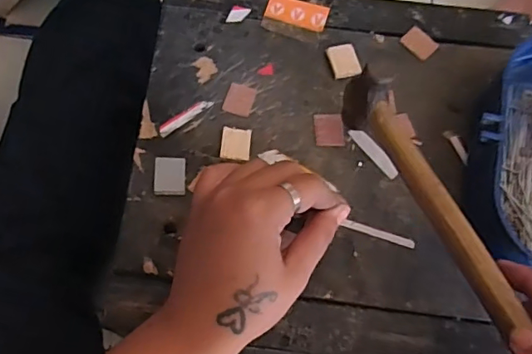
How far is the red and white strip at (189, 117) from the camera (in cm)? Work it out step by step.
Endpoints: (158, 133), (211, 101)
True span ≈ 4.3 cm
Span in pixels = √((211 - 158)² + (133 - 101)²) = 62 px
Focal length ≈ 500 px
Depth = focal length × true span / span in pixels = 500 × 4.3 / 62 = 34.7 cm
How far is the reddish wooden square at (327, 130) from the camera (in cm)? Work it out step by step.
Endpoints: (329, 114), (329, 147)
True span ≈ 2.3 cm
Span in pixels = 147 - 114 = 33 px
Depth = focal length × true span / span in pixels = 500 × 2.3 / 33 = 34.8 cm
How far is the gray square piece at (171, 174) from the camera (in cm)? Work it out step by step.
Endpoints: (169, 157), (169, 196)
True span ≈ 2.5 cm
Span in pixels = 196 - 157 = 39 px
Depth = focal length × true span / span in pixels = 500 × 2.5 / 39 = 32.1 cm
